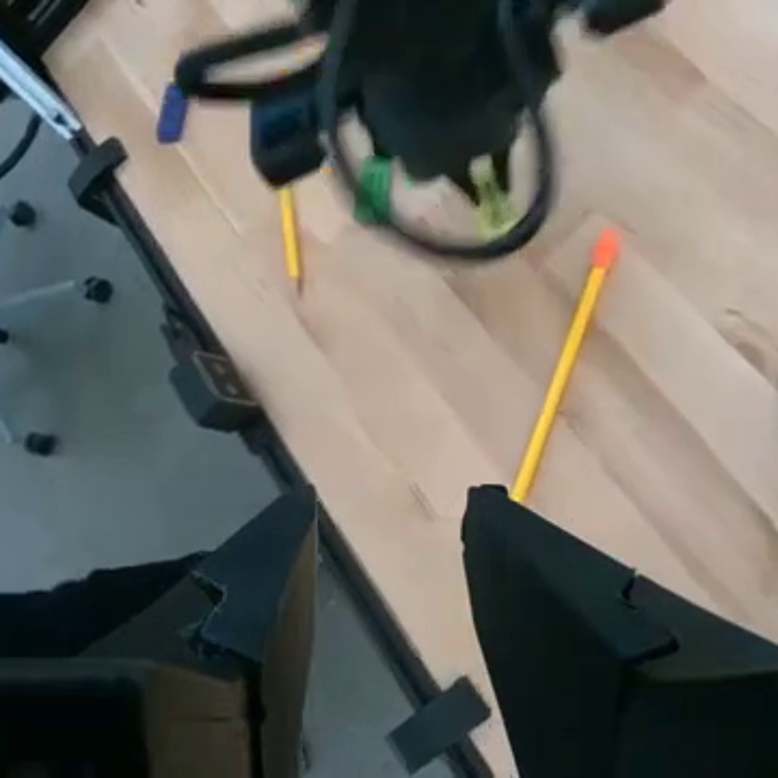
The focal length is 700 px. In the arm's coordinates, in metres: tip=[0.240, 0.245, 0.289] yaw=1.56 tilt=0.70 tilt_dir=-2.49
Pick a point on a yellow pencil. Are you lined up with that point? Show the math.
Yellow pencil: pixel (608, 247)
Where the gripper would land if it went straight down: (615, 518)
Offset right in the picture ≈ 0.006 m
Offset up in the picture ≈ 0.153 m
Picture right, in the arm's axes = (cos(yaw), sin(yaw)) = (cos(1.56), sin(1.56)) = (0.011, 1.000)
Picture up, in the arm's axes = (-sin(yaw), cos(yaw)) = (-1.000, 0.011)
Move = offset right * picture right + offset up * picture up = 0.006 * (0.011, 1.000) + 0.153 * (-1.000, 0.011) = (-0.153, 0.008) m
Target = tip + move = (0.240, 0.245) + (-0.153, 0.008) = (0.087, 0.253) m
Length of the move = sqrt((-0.153)^2 + 0.008^2) = 0.153 m
Lined up (within 0.02 m)? 0.153 >= 0.02, so no
